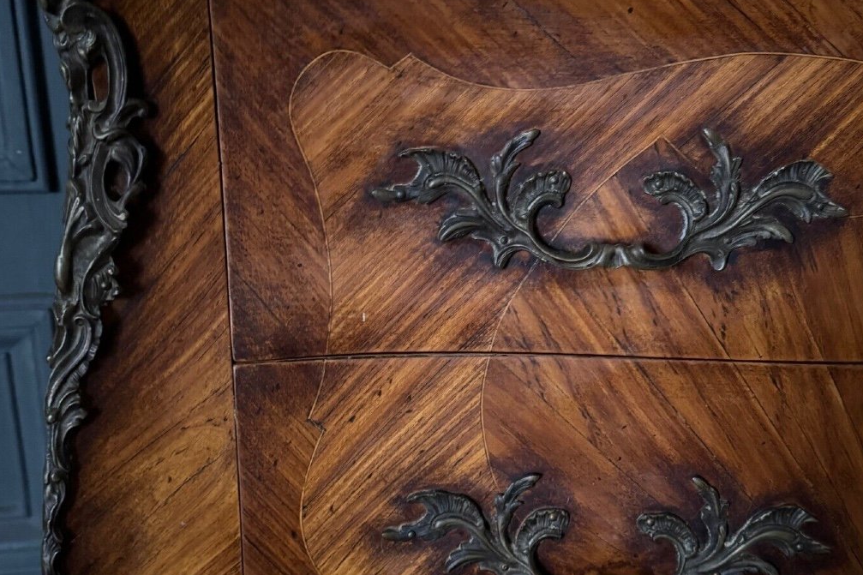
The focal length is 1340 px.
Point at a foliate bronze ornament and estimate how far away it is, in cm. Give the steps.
Pixel: (667, 185)
Endpoints: (371, 193), (844, 213)
Apparent size = √((844 - 371)² + (213 - 193)²) = 473 px
True size ≈ 20.5 cm
Distance = focal length · true size / apparent size = 1340 · 20.5 / 473 = 58.1 cm
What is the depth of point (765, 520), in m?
0.62
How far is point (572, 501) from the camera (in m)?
0.63
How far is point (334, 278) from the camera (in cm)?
59.5
